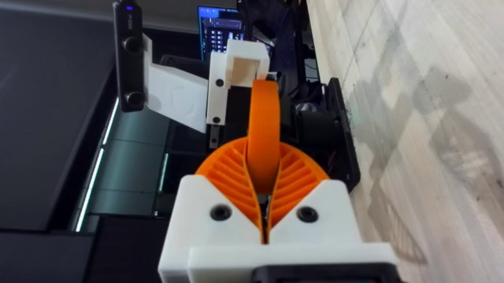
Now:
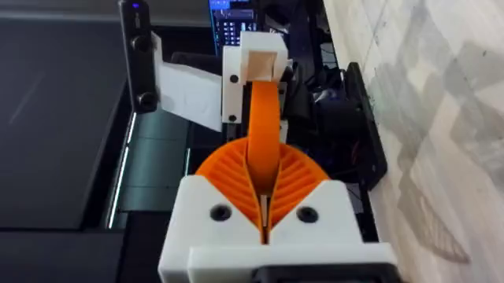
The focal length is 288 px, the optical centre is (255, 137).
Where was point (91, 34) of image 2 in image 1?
[73, 30]
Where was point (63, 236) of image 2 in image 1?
[26, 238]
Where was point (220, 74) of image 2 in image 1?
[206, 77]
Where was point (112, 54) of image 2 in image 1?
[93, 53]
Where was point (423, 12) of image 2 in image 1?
[397, 36]
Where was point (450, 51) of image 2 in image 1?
[418, 73]
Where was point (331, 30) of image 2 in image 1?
[315, 46]
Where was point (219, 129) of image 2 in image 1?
[203, 130]
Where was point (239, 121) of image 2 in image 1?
[223, 123]
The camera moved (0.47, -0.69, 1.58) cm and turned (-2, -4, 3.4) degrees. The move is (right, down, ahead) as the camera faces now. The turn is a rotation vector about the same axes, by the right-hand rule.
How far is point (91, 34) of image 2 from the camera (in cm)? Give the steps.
In image 1: (73, 30)
Lens distortion: small
With the camera's turn undone = (73, 30) rotated by (2, 4, -3.4) degrees = (92, 33)
Disparity in x = 92 - 91 = 1 px, too small to triangulate
Depth ≈ 341.9 cm
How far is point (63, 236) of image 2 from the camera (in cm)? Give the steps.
In image 1: (26, 238)
Lens distortion: small
With the camera's turn undone = (26, 238) rotated by (2, 4, -3.4) degrees = (65, 234)
Disparity in x = 65 - 63 = 2 px, too small to triangulate
Depth ≈ 213.8 cm
